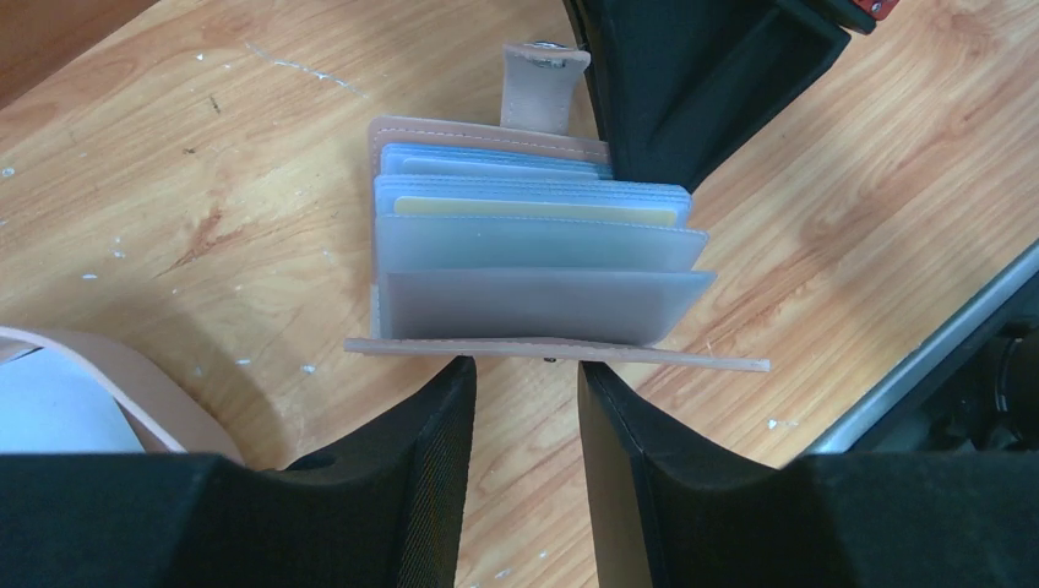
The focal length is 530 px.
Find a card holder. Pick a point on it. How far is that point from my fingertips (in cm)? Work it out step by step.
Where the fingertips would meet: at (526, 365), depth ≈ 14.9 cm
Card holder: at (409, 158), depth ≈ 14.0 cm
Forward = object depth - fingertip depth = 14.0 - 14.9 = -0.9 cm
Right of the fingertips ≈ -3.1 cm
Down from the fingertips ≈ -5.6 cm
Total distance = √(forward² + right² + down²) = √((-0.9)² + (-3.1)² + (-5.6)²) = 6.5 cm
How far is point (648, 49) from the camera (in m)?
0.135
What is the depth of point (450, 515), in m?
0.105
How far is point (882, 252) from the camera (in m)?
0.245
